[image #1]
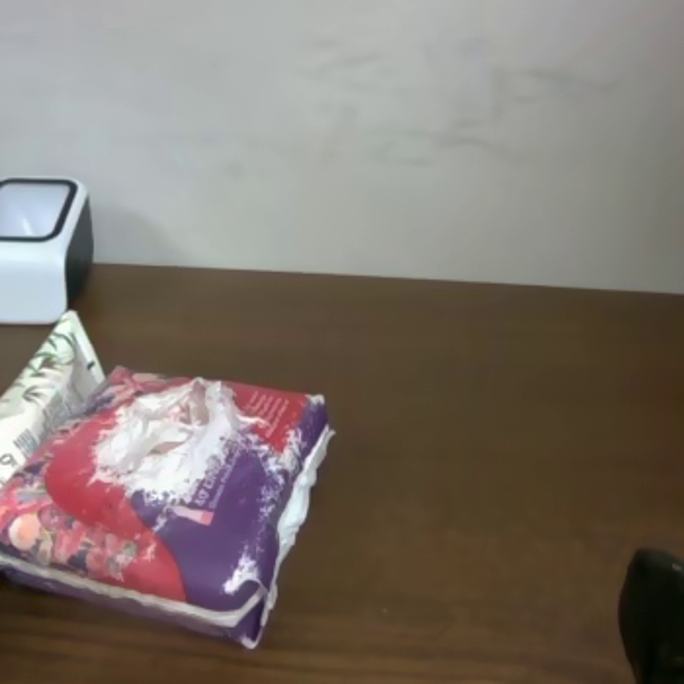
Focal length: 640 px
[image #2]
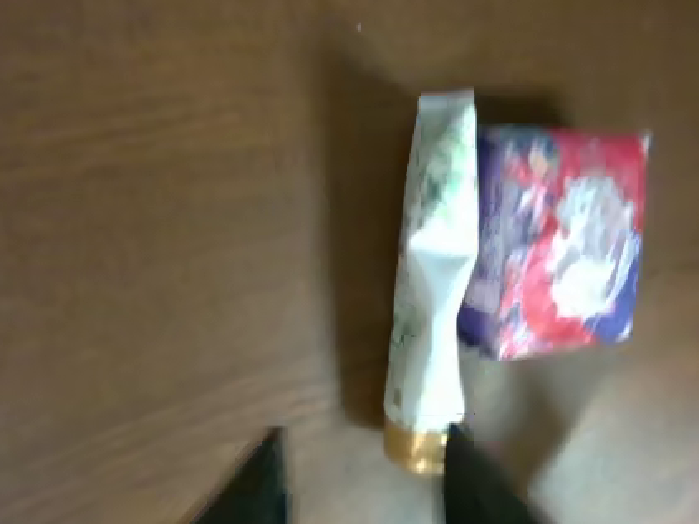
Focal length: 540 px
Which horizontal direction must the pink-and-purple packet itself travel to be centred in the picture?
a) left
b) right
a)
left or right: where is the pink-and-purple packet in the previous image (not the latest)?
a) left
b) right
a)
